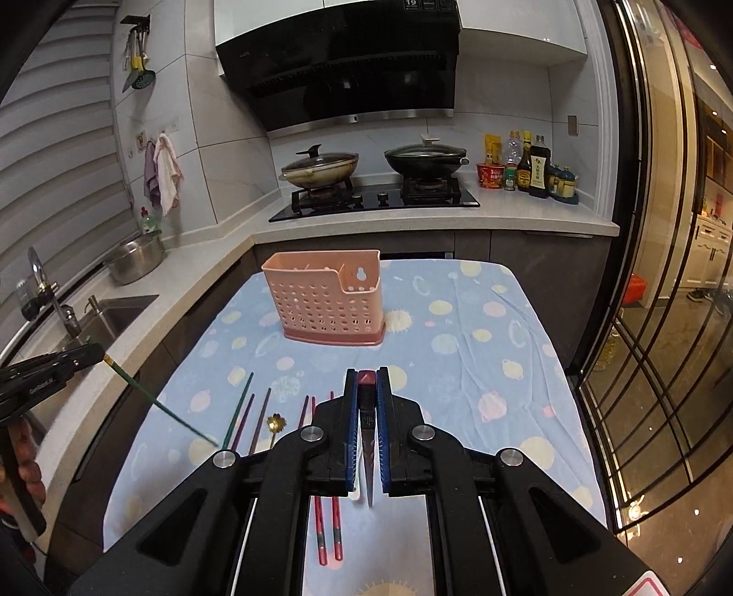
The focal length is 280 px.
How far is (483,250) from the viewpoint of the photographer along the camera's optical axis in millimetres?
851

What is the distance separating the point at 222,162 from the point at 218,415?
94.4 centimetres

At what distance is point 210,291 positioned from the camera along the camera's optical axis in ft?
2.312

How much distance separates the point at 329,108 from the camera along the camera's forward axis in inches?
40.68

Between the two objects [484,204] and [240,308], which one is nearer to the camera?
[240,308]

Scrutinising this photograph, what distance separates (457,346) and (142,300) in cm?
80.3

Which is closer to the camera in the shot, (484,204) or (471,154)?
(484,204)

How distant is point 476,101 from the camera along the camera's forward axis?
3.277 ft

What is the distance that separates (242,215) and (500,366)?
107.1cm

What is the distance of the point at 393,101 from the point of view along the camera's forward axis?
3.258 feet

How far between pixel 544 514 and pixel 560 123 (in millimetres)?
1520

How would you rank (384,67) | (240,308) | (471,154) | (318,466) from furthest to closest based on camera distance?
(471,154) > (384,67) > (240,308) > (318,466)

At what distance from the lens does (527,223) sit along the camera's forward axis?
76.1 centimetres

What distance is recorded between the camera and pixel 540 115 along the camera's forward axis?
0.961 meters

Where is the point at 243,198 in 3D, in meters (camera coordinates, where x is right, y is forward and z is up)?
(-0.530, 1.058, 0.465)

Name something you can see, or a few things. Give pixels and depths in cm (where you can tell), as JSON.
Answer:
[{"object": "glass doors", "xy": [664, 321]}, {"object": "pink utensil holder", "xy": [328, 298], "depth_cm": 43.2}]

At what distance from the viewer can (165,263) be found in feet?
2.712

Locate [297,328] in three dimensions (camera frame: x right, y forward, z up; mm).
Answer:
(-125, 489, -35)
